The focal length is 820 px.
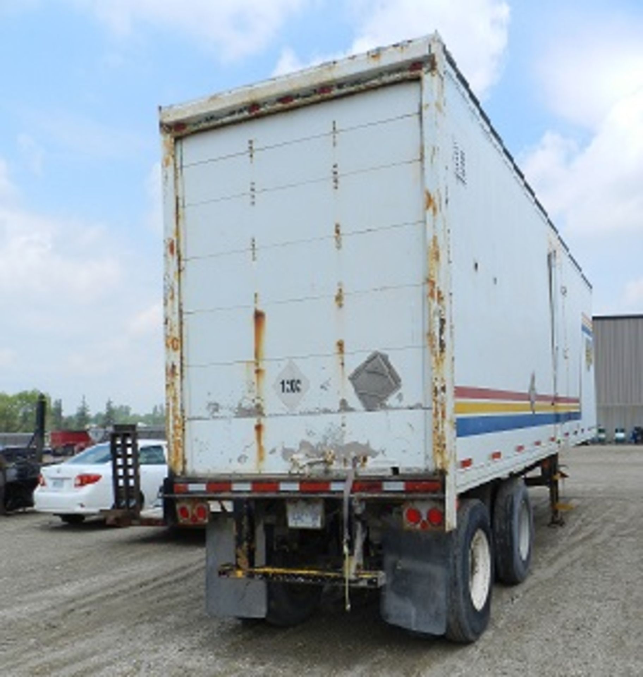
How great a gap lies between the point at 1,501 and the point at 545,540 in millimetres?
10160

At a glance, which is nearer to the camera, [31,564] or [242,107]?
[242,107]

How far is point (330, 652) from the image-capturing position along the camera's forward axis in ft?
20.0

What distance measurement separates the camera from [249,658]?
604 cm

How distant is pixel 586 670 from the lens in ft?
18.0

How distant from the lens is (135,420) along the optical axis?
59750 mm

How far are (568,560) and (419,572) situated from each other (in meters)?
4.31

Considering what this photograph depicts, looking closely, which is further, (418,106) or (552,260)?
(552,260)

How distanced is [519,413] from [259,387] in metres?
2.90

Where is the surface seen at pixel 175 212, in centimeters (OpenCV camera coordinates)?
(-122, -105, 682)

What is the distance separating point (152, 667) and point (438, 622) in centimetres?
206

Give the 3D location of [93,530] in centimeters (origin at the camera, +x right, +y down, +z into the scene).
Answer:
(-365, 309, 1309)

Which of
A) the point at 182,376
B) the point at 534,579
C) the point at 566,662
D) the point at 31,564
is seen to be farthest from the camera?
the point at 31,564

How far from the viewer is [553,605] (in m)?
7.26

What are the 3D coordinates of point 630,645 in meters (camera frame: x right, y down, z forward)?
(2.29, 2.27, 6.04)

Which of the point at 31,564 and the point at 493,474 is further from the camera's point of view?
the point at 31,564

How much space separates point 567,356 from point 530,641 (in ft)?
19.6

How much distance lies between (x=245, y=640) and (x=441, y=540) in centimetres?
188

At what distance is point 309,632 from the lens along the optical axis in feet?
22.1

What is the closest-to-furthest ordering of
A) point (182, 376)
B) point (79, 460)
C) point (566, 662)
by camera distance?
point (566, 662) < point (182, 376) < point (79, 460)

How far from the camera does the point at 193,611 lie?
7449mm

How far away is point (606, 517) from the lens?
1298cm

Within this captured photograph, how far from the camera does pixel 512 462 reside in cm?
764
